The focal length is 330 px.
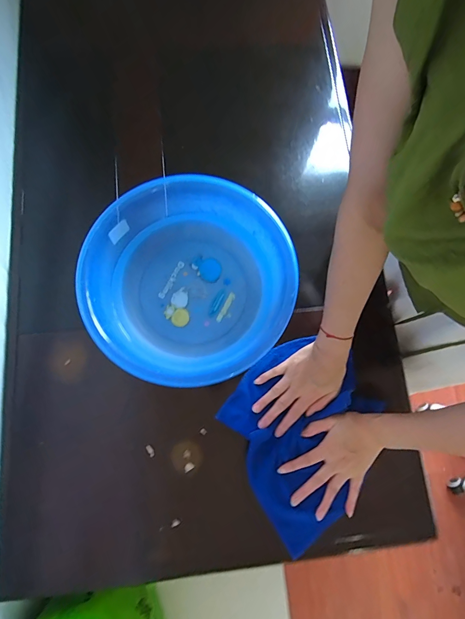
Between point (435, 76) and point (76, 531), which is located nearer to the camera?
point (435, 76)

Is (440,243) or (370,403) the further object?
(370,403)

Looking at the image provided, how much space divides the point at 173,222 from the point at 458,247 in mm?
429

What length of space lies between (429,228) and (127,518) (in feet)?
1.944

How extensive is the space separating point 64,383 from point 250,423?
325 mm

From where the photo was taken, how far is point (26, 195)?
656mm

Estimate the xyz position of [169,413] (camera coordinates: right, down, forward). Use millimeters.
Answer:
(-119, 196, 613)

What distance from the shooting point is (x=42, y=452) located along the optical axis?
1.769ft

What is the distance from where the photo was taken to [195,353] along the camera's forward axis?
0.534 m

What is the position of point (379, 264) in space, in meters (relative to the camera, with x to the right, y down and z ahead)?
(0.203, -0.063, 0.449)

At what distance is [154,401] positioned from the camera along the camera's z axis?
61.1 cm

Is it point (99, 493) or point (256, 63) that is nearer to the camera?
point (99, 493)

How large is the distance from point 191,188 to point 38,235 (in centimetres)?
35.9

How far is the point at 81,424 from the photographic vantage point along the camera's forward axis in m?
0.566

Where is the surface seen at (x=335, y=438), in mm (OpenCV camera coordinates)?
(165, 208, 525)

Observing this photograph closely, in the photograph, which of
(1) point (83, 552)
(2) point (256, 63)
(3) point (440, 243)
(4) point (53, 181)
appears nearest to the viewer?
(3) point (440, 243)

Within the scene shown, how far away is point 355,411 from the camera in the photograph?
543mm

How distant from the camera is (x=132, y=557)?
50.4 cm

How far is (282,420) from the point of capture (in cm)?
53.7

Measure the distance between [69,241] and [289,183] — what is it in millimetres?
703

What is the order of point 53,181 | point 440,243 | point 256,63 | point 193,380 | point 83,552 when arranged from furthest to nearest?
point 256,63 > point 53,181 > point 83,552 > point 193,380 > point 440,243

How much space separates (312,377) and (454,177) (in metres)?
0.361

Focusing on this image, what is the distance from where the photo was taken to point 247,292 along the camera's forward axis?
57.9 centimetres
